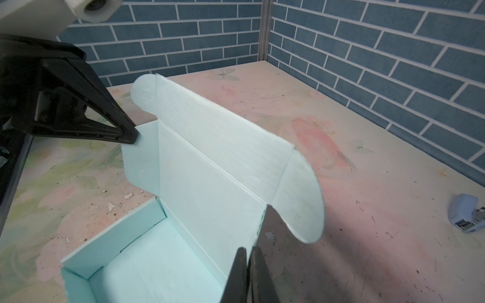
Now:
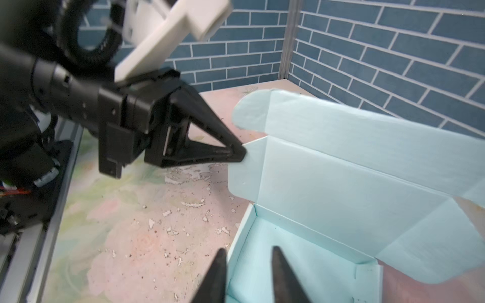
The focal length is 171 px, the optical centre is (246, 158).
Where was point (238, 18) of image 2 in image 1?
out of view
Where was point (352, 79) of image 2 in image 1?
[327, 56]
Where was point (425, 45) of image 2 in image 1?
[394, 14]
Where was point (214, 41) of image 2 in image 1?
[184, 20]
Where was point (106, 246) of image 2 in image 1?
[60, 232]
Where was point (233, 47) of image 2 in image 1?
[206, 26]
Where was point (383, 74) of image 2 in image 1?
[355, 48]
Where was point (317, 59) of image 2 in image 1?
[294, 37]
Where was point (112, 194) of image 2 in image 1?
[69, 181]
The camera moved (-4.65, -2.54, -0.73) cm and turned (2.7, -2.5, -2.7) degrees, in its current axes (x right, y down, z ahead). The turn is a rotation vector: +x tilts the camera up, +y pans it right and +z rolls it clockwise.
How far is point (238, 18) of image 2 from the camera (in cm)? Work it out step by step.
Same point in image 1: out of view, so can't triangulate
Depth by eye ≈ 59.0 cm
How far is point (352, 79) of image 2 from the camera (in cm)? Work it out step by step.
Same point in image 1: (327, 56)
Lens distortion: small, but non-square pixels can throw off triangulation
Depth by eye ≈ 54.5 cm
